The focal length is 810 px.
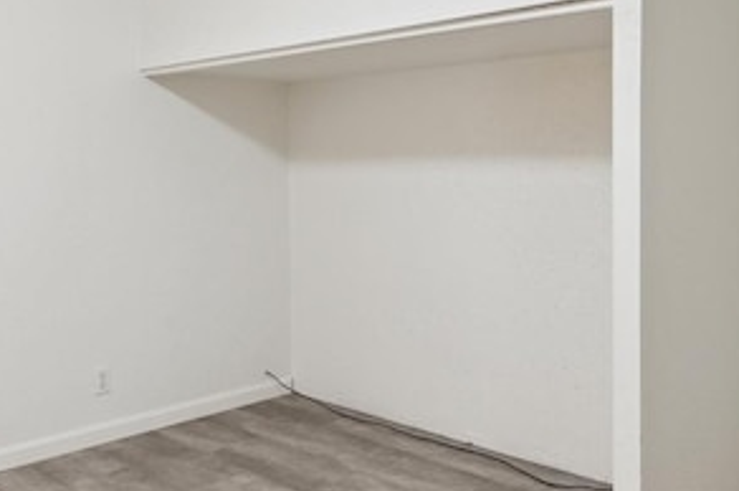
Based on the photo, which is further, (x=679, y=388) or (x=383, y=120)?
(x=383, y=120)

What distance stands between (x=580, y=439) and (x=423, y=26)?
188 centimetres

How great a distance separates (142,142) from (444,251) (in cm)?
160

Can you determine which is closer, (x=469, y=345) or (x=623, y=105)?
(x=623, y=105)

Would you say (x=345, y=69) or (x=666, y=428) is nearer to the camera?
(x=666, y=428)

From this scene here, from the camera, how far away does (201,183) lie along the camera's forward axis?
427cm

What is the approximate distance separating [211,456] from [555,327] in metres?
1.65

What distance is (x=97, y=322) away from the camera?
12.7ft

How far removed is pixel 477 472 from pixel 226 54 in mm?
2113

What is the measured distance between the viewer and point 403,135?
414 centimetres

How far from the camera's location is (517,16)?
255cm

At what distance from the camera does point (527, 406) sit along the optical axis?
3.75 metres

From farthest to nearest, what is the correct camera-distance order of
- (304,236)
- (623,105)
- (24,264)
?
(304,236) > (24,264) > (623,105)

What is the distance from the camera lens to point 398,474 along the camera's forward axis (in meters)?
3.61

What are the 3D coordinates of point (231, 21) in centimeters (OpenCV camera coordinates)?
(-62, -100, 349)

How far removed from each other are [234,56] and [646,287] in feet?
6.67

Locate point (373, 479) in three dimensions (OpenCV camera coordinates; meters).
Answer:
(0.00, 0.97, 3.54)

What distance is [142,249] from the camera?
4.04 meters

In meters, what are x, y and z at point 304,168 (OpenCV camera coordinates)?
(-0.38, -0.45, 4.63)

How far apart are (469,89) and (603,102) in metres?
0.68

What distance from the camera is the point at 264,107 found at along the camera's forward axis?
14.9 feet

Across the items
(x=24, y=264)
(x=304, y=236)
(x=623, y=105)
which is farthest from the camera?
(x=304, y=236)

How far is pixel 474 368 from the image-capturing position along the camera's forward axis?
3940mm
